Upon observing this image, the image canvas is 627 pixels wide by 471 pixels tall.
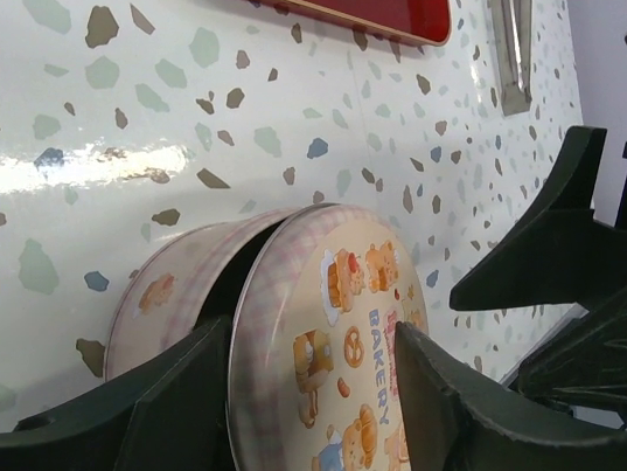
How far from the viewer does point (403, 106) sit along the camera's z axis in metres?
0.348

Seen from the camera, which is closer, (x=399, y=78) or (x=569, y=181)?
(x=569, y=181)

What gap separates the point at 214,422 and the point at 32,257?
103mm

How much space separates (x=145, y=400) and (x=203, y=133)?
0.169 metres

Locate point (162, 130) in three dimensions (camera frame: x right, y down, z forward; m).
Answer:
(-0.069, -0.048, 0.216)

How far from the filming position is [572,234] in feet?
0.801

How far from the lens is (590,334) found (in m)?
0.168

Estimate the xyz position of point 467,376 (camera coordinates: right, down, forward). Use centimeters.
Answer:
(3.2, 3.0, 9.3)

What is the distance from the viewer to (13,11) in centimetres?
18.0

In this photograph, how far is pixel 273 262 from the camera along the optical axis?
0.150 meters

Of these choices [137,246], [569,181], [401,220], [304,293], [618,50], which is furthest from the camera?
[618,50]

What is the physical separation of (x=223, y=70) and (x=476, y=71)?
291 millimetres

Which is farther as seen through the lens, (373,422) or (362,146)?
(362,146)

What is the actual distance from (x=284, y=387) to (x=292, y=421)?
0.038ft

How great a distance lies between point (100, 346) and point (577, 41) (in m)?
0.749

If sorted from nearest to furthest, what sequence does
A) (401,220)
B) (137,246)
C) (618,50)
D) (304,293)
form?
(304,293), (137,246), (401,220), (618,50)

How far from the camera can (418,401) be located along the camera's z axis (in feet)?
0.348

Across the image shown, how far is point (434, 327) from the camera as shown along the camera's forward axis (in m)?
0.352

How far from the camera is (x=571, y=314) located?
1.868 feet

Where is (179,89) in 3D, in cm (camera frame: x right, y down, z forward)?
(-6.4, -7.0, 22.3)

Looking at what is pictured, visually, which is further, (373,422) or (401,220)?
(401,220)

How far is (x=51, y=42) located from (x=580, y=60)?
712 mm

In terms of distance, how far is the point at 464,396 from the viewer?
8.1cm
